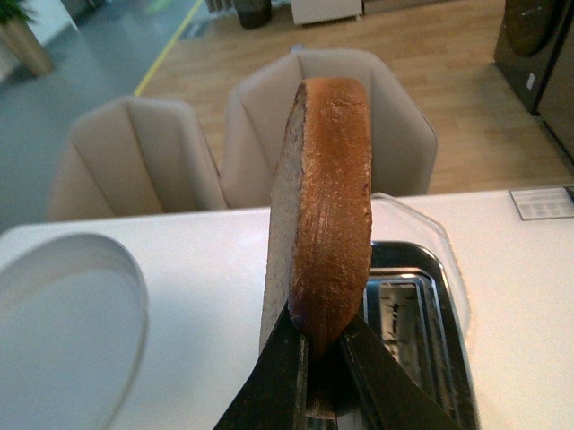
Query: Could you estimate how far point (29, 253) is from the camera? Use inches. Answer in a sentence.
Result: Point (29, 253) sits 12.9 inches from the camera.
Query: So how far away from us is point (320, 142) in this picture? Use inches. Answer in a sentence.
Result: The distance from the camera to point (320, 142) is 3.5 inches.
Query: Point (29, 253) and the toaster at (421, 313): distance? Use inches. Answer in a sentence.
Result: As the crow flies, point (29, 253) to the toaster at (421, 313) is 14.9 inches.
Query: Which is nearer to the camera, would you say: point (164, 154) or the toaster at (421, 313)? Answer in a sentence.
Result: Of point (164, 154) and the toaster at (421, 313), nearest the camera position is the toaster at (421, 313).
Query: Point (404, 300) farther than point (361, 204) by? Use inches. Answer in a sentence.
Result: Along the depth axis, point (404, 300) lies beyond point (361, 204) by 12.1 inches.
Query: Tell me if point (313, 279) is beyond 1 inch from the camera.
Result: Yes
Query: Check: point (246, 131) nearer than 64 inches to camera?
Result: Yes
